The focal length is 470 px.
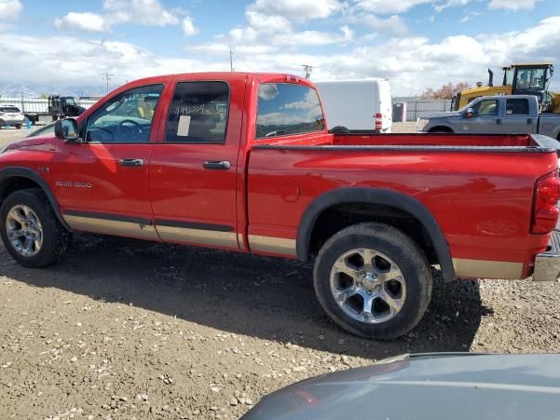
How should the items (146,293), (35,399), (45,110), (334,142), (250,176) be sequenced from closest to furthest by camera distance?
(35,399) → (250,176) → (146,293) → (334,142) → (45,110)

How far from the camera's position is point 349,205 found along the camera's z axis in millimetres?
3388

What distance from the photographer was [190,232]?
13.0 feet

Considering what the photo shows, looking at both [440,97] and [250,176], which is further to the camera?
[440,97]

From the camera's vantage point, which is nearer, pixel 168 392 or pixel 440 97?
pixel 168 392

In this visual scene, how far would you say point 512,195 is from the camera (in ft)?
9.22

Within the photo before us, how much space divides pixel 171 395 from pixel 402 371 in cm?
158

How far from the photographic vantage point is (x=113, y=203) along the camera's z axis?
428 cm

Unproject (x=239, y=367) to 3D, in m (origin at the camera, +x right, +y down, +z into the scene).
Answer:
(-0.26, 1.03, 3.06)

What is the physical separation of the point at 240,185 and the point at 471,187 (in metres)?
1.65

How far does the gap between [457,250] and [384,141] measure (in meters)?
2.34

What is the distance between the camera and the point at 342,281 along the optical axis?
137 inches

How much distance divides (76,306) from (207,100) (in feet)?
6.78

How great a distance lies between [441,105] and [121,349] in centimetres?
4704

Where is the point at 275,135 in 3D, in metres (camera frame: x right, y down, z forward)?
(-0.04, -0.64, 4.03)

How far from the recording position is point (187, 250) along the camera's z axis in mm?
5412

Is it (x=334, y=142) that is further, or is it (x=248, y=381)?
(x=334, y=142)

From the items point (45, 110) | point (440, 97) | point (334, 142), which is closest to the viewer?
point (334, 142)

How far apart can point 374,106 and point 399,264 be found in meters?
11.4

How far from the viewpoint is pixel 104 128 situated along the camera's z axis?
14.5 ft

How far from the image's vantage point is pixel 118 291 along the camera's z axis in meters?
4.31

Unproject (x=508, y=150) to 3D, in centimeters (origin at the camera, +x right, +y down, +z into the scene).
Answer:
(139, -36, 284)

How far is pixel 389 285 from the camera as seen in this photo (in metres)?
3.35
